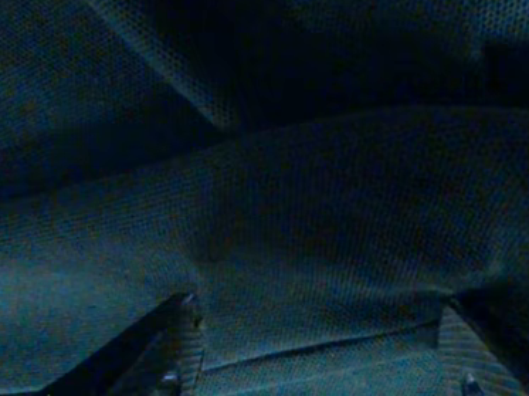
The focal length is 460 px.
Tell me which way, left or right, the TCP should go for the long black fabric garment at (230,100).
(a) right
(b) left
b

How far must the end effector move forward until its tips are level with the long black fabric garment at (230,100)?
0.011m

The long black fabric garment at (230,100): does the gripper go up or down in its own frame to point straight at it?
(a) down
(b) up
b

